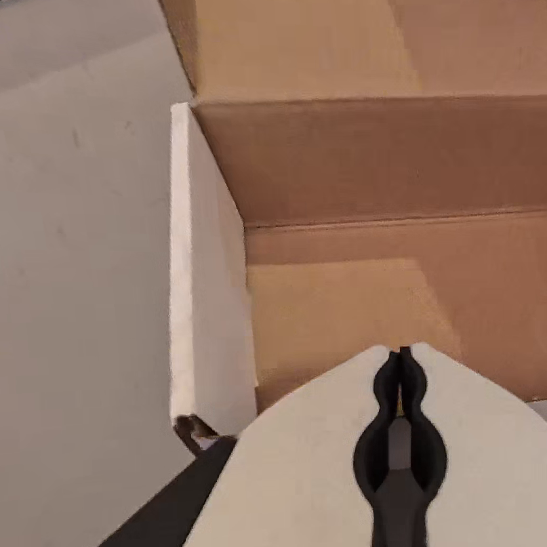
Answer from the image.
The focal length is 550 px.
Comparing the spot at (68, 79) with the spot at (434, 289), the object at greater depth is the spot at (68, 79).
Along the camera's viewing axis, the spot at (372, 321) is 19.5cm out.
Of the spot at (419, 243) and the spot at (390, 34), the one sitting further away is the spot at (419, 243).
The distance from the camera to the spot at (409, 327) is 19.2cm.
